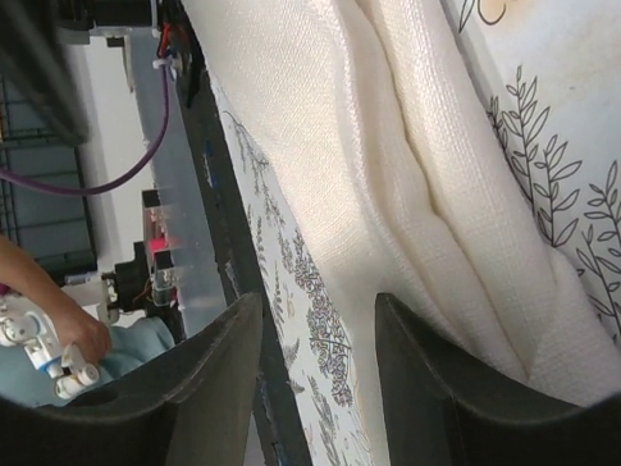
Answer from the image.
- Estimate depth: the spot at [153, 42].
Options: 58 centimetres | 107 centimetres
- 58 centimetres
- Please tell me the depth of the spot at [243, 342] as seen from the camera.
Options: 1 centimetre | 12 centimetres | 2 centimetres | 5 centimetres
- 12 centimetres
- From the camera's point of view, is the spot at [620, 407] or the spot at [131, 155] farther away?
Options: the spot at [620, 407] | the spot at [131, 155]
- the spot at [131, 155]
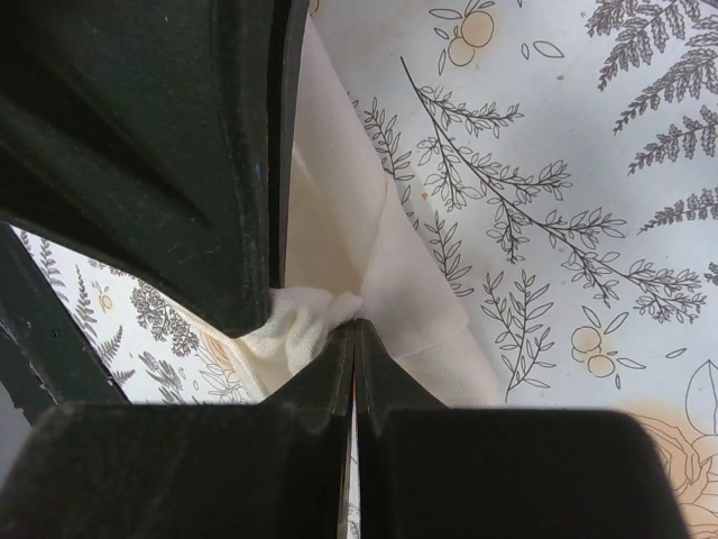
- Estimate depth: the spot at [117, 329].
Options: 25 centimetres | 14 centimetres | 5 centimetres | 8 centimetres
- 25 centimetres
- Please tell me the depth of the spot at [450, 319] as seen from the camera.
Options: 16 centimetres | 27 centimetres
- 16 centimetres
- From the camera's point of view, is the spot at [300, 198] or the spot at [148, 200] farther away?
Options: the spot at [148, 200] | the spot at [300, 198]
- the spot at [300, 198]
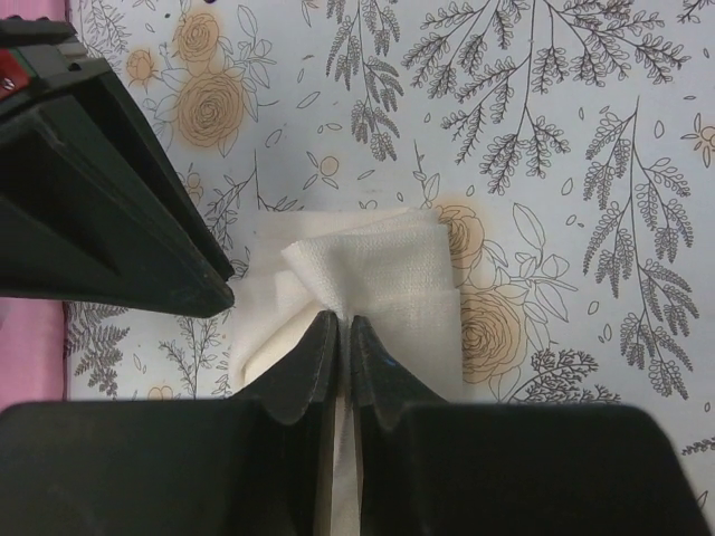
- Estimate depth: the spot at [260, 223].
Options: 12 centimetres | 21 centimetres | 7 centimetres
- 21 centimetres
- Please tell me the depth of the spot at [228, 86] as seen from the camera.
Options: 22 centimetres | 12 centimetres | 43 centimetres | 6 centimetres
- 22 centimetres
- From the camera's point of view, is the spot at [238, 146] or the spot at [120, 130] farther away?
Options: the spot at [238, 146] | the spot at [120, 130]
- the spot at [238, 146]
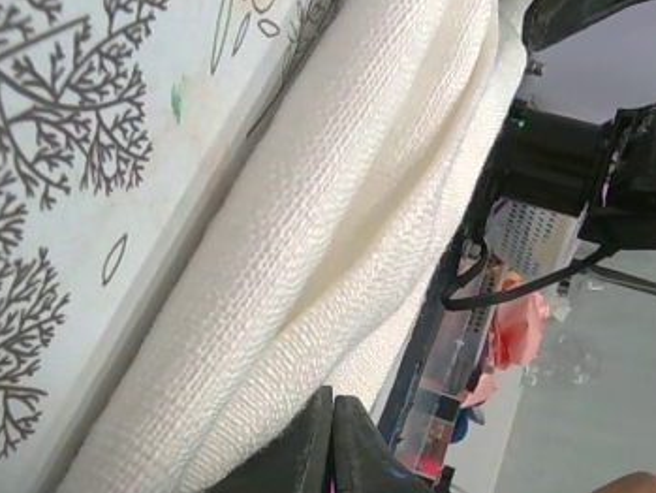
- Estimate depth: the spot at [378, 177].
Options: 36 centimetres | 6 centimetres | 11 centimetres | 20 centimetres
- 11 centimetres
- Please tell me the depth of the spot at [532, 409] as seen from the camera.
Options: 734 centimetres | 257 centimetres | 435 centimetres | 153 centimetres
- 257 centimetres
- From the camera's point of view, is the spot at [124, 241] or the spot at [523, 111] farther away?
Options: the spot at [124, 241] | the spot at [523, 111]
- the spot at [523, 111]
